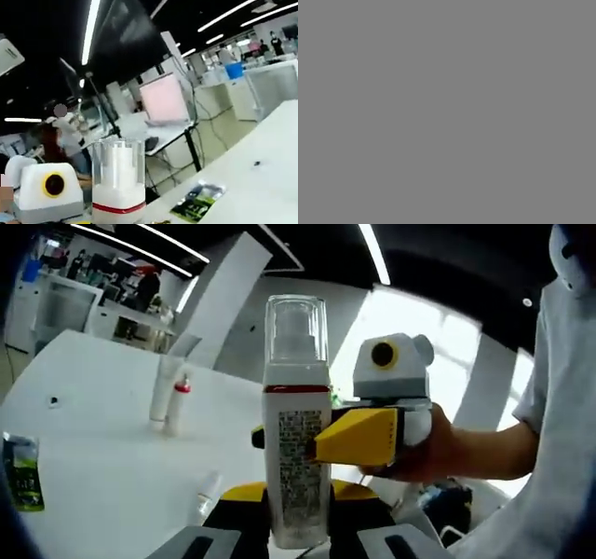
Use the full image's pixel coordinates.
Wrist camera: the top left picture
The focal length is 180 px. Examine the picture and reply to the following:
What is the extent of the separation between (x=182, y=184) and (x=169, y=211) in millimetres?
138

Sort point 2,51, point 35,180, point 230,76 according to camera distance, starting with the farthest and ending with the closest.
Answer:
point 230,76, point 2,51, point 35,180

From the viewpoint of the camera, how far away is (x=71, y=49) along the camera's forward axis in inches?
134.48

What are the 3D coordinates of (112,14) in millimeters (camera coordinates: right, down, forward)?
(-150, -472, 758)

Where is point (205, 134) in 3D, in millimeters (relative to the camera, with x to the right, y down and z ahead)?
(1033, 372, 3119)

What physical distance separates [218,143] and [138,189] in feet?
8.92

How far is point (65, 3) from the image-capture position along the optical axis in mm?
2043

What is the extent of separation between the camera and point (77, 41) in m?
3.24

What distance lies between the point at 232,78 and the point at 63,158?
2807mm

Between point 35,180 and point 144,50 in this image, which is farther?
point 144,50

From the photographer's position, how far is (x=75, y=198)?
6.34 inches

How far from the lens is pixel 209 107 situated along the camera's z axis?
3.77m

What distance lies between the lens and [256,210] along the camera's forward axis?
32.6 centimetres

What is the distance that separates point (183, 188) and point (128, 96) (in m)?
4.88

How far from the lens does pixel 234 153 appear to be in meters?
0.64

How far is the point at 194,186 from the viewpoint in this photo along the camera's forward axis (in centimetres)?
53.7

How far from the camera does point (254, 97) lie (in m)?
1.17

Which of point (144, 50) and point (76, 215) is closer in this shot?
point (76, 215)

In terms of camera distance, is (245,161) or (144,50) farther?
(144,50)

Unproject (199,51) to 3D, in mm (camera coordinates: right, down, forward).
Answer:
(1657, -1959, 5371)

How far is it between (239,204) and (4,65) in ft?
10.04

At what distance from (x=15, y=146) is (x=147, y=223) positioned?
5.29 m

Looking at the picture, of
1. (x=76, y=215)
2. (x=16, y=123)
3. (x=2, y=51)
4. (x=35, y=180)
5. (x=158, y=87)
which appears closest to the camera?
(x=35, y=180)
